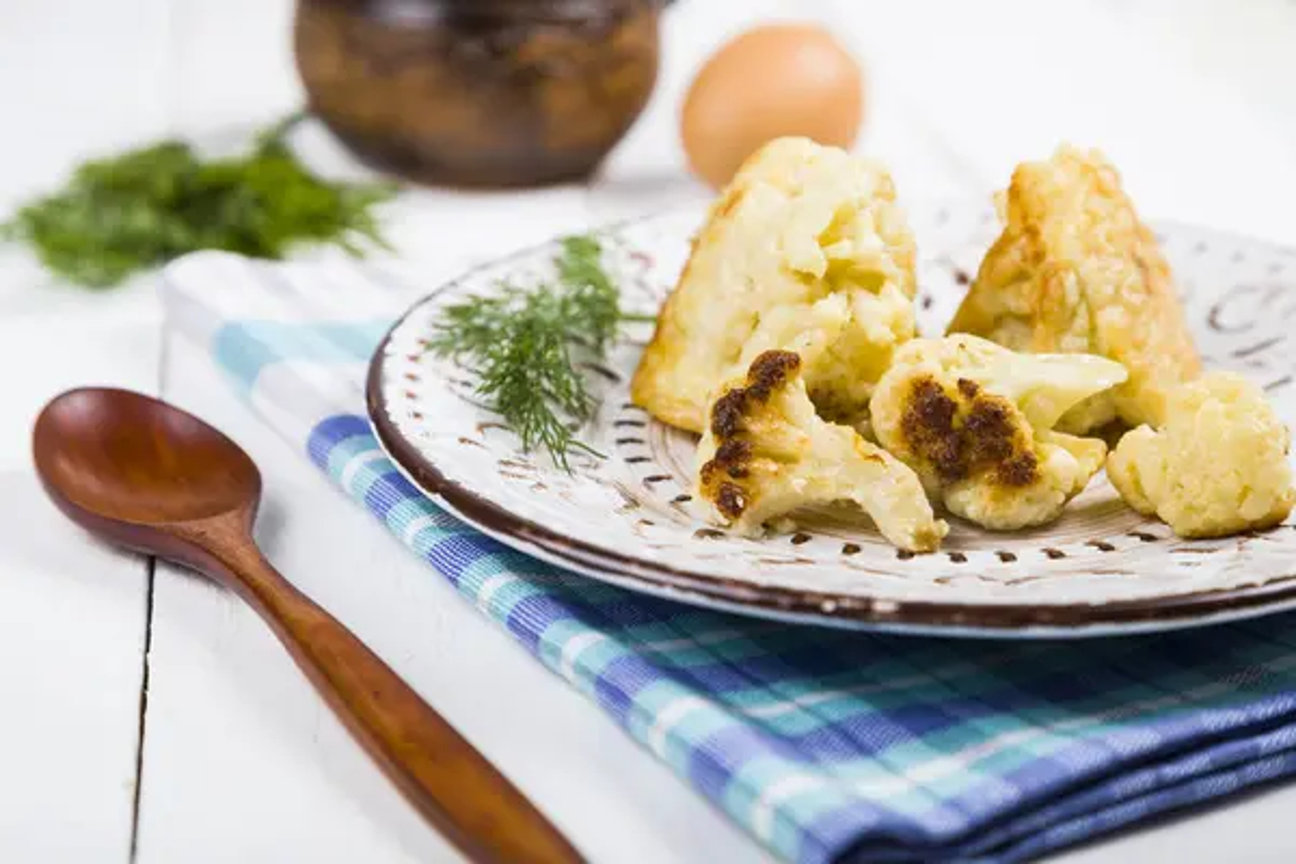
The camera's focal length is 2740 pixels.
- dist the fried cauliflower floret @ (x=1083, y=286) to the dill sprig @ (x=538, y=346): 0.135 m
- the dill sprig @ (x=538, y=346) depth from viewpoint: 0.683 m
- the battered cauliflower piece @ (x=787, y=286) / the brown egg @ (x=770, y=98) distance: 0.264 m
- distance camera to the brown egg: 0.898 m
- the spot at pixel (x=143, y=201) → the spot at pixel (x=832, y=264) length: 0.324 m
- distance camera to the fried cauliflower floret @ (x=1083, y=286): 0.658 m
